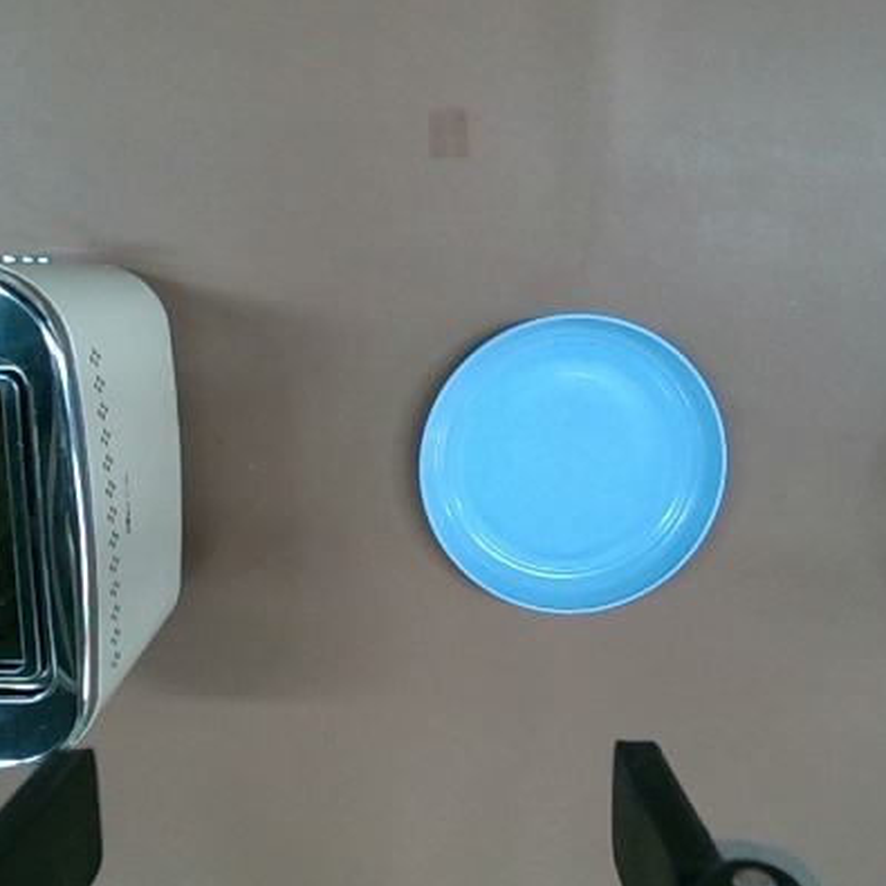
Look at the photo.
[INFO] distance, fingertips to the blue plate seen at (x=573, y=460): 16.9in
